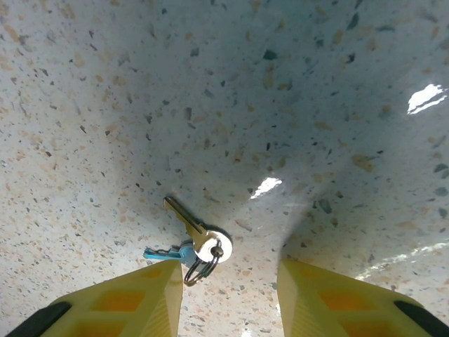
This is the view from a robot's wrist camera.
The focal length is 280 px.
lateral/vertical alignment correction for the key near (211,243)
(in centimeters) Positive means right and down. -0.6, -0.7
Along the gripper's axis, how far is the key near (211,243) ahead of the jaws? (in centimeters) 0.7
